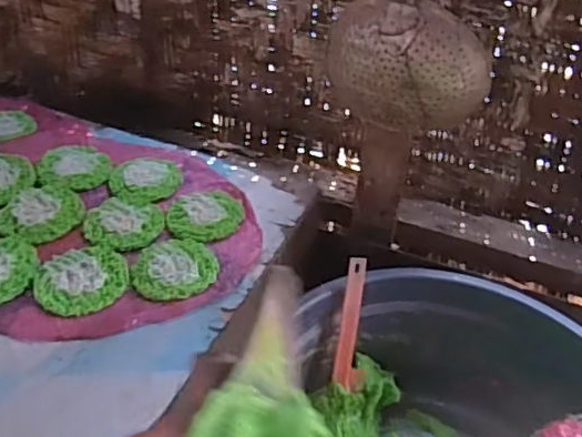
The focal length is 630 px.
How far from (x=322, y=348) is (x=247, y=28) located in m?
0.461

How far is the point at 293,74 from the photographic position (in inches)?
36.09

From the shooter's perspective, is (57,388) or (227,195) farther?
(227,195)

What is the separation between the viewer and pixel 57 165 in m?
0.738

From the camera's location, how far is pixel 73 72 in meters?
1.064

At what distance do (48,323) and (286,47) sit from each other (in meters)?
0.500

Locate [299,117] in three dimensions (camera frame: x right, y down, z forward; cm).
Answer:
(1.5, -16.2, 96.4)

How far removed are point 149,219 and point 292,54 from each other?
0.349 meters

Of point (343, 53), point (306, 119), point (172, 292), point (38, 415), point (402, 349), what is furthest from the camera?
point (306, 119)

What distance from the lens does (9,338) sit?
556mm

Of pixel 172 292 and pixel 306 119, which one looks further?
pixel 306 119

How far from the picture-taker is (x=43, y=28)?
1031 millimetres

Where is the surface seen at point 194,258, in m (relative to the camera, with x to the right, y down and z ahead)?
(-0.093, 0.034, 0.640)

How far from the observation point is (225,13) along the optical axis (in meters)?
0.892

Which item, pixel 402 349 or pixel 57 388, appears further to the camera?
pixel 402 349

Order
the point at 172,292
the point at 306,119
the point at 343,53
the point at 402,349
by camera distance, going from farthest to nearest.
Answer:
1. the point at 306,119
2. the point at 402,349
3. the point at 343,53
4. the point at 172,292

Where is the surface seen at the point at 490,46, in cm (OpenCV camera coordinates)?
(26.4, -23.0, 79.1)

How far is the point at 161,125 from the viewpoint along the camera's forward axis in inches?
41.78

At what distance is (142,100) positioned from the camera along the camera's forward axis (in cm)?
104.4

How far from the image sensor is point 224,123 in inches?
39.84

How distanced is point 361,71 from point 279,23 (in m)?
0.260

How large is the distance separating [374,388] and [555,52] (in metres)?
0.470

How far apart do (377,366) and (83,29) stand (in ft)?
2.248
